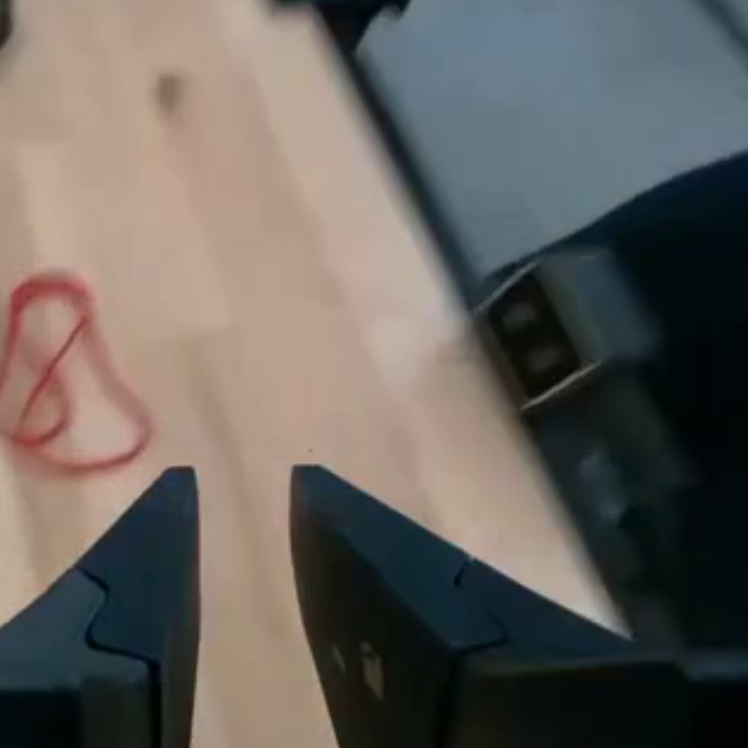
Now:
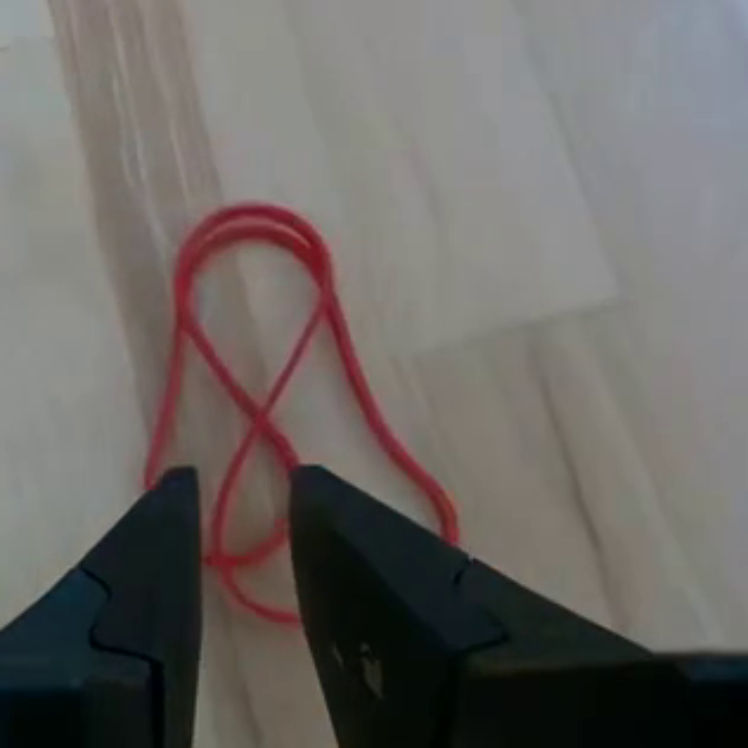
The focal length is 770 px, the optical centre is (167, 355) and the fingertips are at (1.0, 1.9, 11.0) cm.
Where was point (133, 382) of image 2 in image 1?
out of view
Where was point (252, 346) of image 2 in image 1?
[47, 346]
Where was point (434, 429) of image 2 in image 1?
[145, 386]
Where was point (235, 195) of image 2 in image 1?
[44, 262]
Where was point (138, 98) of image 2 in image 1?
out of view
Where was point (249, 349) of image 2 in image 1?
[46, 347]
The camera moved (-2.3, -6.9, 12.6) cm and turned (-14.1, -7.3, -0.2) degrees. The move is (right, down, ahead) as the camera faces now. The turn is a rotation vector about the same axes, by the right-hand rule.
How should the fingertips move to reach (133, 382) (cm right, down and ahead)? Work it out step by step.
Match in image 1: out of view, so can't triangulate
Depth by eye ≈ 13.5 cm
Right of the camera = (x − centre x) × depth ÷ focal length = (133 − 167) × 13.5 ÷ 770 = -0.6 cm
Down from the camera = (y − centre y) × depth ÷ focal length = (382 − 355) × 13.5 ÷ 770 = 0.5 cm
Offset = (right, down, depth) − fingertips = (-0.6, 0.5, 13.5) − (1.0, 1.9, 11.0) = (-1.6, -1.4, 2.5) cm
Would closing now pinch that exact spot? no
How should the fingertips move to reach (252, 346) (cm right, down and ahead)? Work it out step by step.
Match in image 1: (47, 346)
Lens distortion: small
With the camera's turn undone = (47, 346) rotated by (14.1, 7.3, 0.2) degrees = (145, 153)
Shift in y = 153 − 346 = -193 px
Pixels from centre = 153 − 355 = -202 px
Depth = (focal length × move down − pixels from centre × move ahead) ÷ shift = (770 × (-6.9) − (-202) × 12.6) ÷ (-193) = (-5313 − (-2545.2)) ÷ (-193) = -2767.8 ÷ (-193) = 14.3 cm
Right of the camera = (x − centre x) × depth ÷ focal length = (252 − 167) × 14.3 ÷ 770 = 1.6 cm
Down from the camera = (y − centre y) × depth ÷ focal length = (346 − 355) × 14.3 ÷ 770 = -0.2 cm
Offset = (right, down, depth) − fingertips = (1.6, -0.2, 14.3) − (1.0, 1.9, 11.0) = (0.6, -2.1, 3.3) cm
Would closing now pinch that exact spot? no
